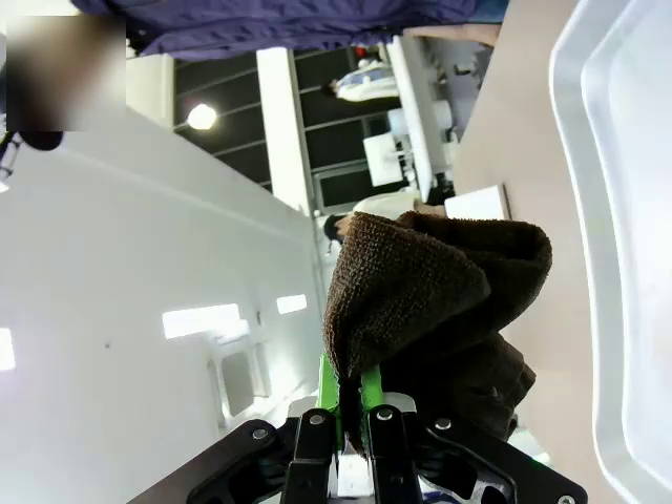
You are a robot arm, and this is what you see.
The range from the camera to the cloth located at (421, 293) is 12 cm.
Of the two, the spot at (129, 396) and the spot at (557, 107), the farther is the spot at (129, 396).
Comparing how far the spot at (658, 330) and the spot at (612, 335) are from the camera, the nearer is the spot at (658, 330).
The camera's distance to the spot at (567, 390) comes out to 39 cm.
